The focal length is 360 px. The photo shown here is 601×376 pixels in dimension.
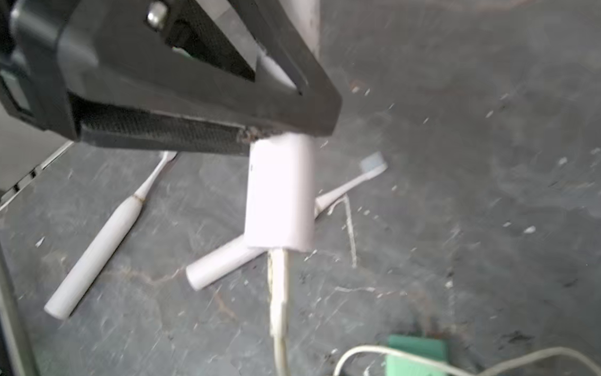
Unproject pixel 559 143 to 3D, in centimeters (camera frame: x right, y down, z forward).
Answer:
(22.9, -3.6, 32.4)

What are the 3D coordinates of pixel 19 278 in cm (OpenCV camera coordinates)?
(-32.5, 9.7, 39.8)

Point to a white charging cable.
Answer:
(278,305)

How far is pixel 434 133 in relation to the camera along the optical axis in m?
0.357

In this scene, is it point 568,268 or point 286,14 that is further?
point 568,268

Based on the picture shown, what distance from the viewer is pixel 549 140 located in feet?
1.073

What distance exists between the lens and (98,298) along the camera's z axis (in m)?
0.360

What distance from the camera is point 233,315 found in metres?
0.319

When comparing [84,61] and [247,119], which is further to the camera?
[247,119]

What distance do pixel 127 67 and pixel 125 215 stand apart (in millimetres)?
343

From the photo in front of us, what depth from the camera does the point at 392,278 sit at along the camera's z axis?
0.303 metres

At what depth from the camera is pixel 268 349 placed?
29.9 cm

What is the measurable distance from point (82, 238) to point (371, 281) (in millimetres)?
329

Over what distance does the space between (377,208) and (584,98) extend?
21.2 cm

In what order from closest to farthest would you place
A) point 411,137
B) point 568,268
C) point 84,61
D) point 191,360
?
point 84,61 < point 568,268 < point 191,360 < point 411,137

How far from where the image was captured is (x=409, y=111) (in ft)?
1.234

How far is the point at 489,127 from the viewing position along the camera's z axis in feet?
1.138

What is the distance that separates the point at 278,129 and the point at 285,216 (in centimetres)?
2.5
